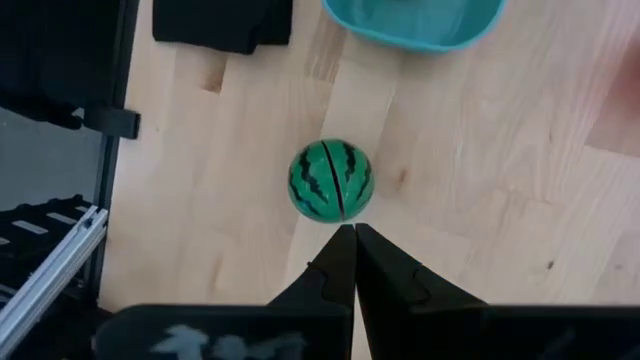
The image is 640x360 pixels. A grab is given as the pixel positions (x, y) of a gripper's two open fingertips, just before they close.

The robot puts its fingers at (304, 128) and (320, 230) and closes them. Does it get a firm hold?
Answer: Yes

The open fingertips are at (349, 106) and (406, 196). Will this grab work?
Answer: No

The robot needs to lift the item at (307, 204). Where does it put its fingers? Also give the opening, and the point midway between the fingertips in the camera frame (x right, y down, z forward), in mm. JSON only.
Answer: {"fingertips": [[296, 137], [371, 219]], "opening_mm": 83, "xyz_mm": [9, -2, 241]}

